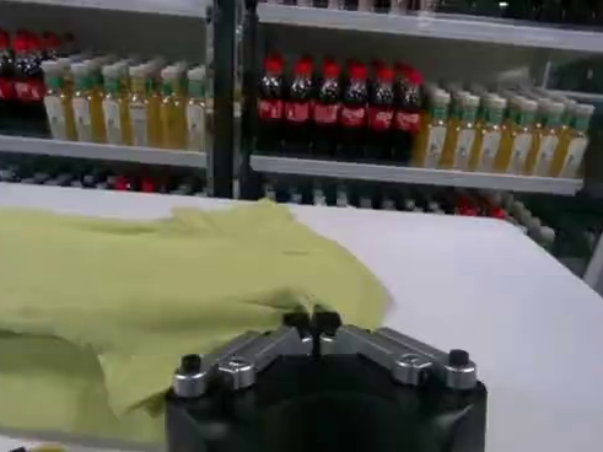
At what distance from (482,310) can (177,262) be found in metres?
0.304

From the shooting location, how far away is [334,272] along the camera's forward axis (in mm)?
423

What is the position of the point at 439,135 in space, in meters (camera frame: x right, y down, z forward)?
(0.356, -0.233, 1.055)

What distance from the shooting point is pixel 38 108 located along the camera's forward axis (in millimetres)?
1057

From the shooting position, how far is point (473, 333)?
35.3cm

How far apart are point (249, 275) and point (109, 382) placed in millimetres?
168

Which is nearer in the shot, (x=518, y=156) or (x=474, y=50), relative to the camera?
(x=518, y=156)

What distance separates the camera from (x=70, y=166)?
131.0 cm

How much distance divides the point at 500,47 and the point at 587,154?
434 millimetres

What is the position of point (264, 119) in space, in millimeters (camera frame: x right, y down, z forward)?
(-95, -272, 1051)

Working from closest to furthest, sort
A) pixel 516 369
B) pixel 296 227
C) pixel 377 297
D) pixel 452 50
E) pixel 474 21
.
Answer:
pixel 516 369 < pixel 377 297 < pixel 296 227 < pixel 474 21 < pixel 452 50

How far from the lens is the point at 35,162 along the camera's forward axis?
1.290m

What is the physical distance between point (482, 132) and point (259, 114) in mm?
572

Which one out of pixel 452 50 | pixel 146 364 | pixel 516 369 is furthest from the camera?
pixel 452 50

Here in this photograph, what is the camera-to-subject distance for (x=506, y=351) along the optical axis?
0.334m

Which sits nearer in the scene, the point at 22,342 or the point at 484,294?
the point at 22,342

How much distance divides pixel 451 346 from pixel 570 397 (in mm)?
87

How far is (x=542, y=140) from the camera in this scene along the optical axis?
1.050 metres

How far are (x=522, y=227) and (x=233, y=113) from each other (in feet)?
2.782

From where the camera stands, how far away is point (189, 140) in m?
1.068

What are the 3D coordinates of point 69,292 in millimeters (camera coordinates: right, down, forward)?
(-200, 58, 347)

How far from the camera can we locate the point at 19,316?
0.312 metres

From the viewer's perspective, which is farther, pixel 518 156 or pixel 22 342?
pixel 518 156
